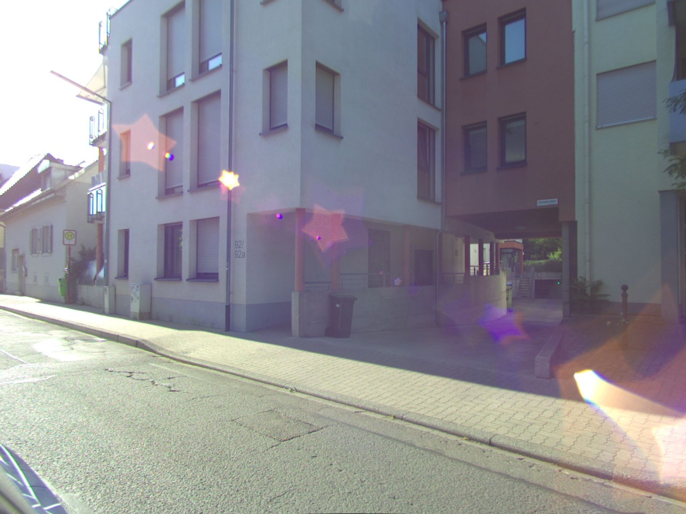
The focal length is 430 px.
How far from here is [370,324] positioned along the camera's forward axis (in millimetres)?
10725

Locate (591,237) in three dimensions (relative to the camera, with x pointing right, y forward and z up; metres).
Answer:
(6.31, 10.67, 0.48)

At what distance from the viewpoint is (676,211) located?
8.87 m

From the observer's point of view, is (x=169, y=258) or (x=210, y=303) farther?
(x=169, y=258)

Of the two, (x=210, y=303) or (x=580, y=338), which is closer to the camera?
(x=580, y=338)

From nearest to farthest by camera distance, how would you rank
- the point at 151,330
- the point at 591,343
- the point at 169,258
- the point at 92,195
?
the point at 591,343 → the point at 151,330 → the point at 169,258 → the point at 92,195

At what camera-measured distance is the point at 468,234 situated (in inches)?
594

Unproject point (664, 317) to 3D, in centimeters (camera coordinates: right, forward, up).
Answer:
(689, 895, -127)

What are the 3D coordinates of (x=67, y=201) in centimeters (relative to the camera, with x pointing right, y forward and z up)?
(-1192, 1894, 232)

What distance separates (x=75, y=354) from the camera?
9.50 meters

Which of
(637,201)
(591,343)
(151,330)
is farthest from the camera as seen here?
(151,330)

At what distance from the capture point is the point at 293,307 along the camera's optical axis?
11.0m

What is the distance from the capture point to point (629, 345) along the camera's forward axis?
22.3 ft

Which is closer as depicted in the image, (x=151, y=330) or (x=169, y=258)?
(x=151, y=330)

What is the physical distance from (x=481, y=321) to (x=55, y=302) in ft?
60.1

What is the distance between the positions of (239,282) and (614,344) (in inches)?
298

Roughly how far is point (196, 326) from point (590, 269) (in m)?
10.1

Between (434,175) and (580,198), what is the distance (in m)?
4.31

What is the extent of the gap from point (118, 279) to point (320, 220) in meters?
8.44

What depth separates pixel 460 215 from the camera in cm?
1314

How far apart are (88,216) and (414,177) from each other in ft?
41.8

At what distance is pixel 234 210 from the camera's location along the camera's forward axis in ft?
33.4

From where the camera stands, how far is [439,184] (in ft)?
44.2
